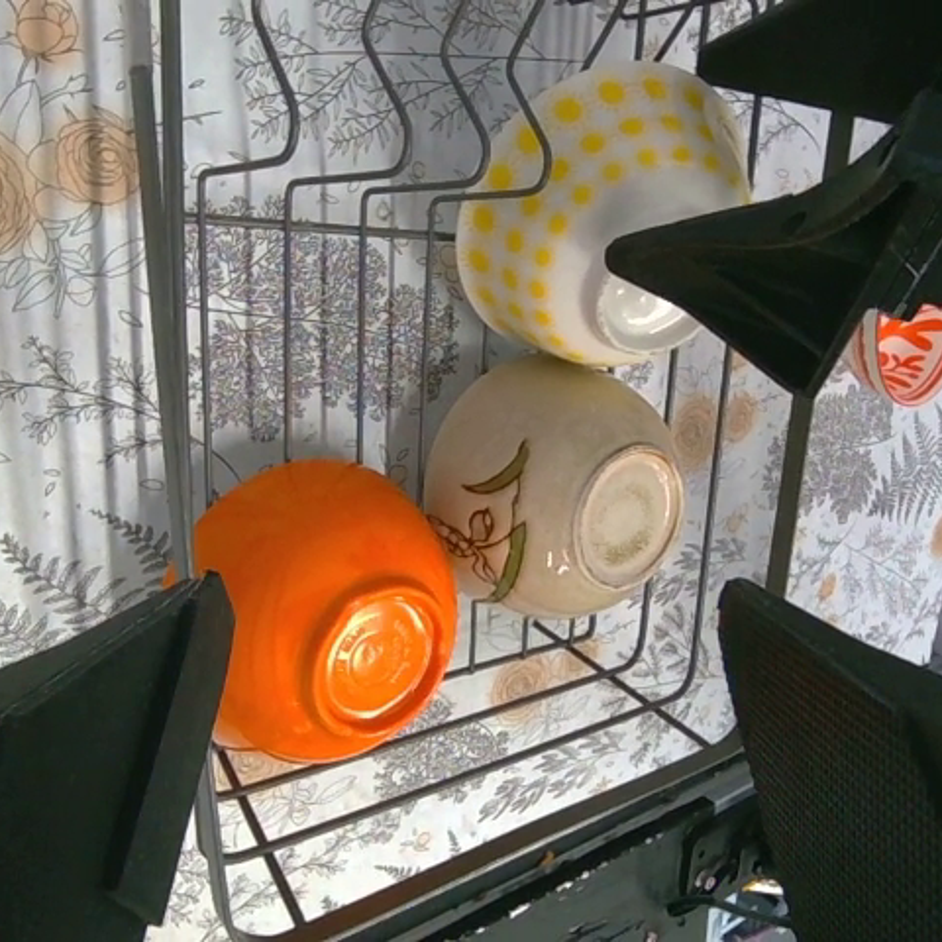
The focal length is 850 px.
<question>Is the orange bowl located at (318, 544) too far for the gripper's fingertips, given they can travel 10 cm at most? Yes or no?</question>
<answer>yes</answer>
<question>Please determine whether the rack located at (318, 226) is within 15 cm of the gripper's fingertips in straight-line distance. Yes or no?</question>
<answer>no</answer>
<question>The rack located at (318, 226): which way does the yellow-dotted bowl located at (634, 118) have to move to get there, right or left?</question>
<answer>left</answer>
<question>When the yellow-dotted bowl located at (634, 118) is moved to the orange bowl located at (318, 544), is the motion up or down in the image?</question>
<answer>down</answer>
